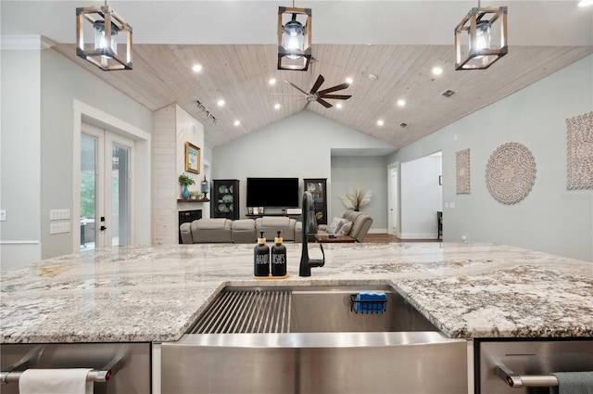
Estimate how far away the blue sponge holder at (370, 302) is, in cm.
110.4
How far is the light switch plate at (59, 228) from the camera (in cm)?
277.7
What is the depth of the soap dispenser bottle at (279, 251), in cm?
116.1
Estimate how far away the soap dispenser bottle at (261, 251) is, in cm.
115.8
